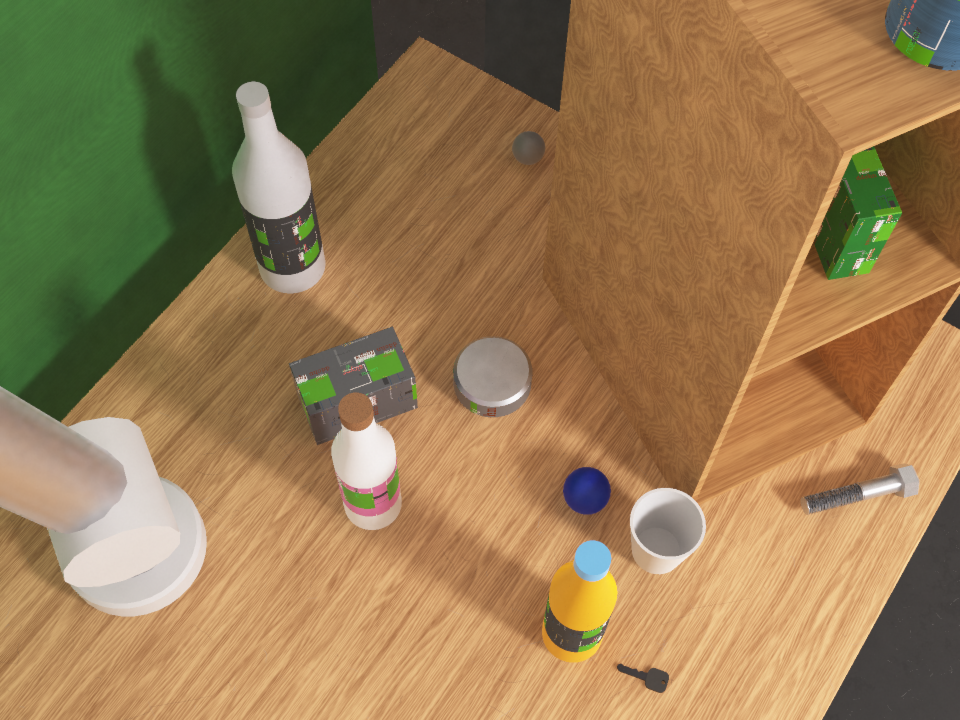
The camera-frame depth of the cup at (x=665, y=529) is 4.2 ft.
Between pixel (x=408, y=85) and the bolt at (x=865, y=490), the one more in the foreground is the bolt at (x=865, y=490).
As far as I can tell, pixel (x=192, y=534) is 4.1 ft from the camera.
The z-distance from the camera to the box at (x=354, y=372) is 4.2 ft.
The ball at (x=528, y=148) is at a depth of 4.8 ft.
